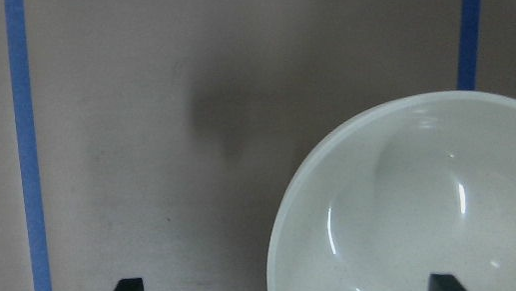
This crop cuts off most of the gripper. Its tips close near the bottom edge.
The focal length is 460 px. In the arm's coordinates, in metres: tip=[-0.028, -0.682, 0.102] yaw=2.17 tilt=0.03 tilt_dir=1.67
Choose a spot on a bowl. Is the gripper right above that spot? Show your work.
Bowl: at (442, 182)
Where the gripper would land: (266, 202)
Offset right in the image ≈ 0.094 m
Offset up in the image ≈ 0.010 m
Image right, in the arm's axes = (cos(yaw), sin(yaw)) = (cos(2.17), sin(2.17)) = (-0.564, 0.826)
Image up, in the arm's axes = (-sin(yaw), cos(yaw)) = (-0.826, -0.564)
Move = offset right · image right + offset up · image up = 0.094 · (-0.564, 0.826) + 0.010 · (-0.826, -0.564) = (-0.061, 0.072) m
Target = tip + move = (-0.028, -0.682) + (-0.061, 0.072) = (-0.089, -0.610) m
Distance to move = √((-0.061)² + 0.072²) = 0.094 m
Lined up (within 0.02 m)? 0.094 ≥ 0.02, so no
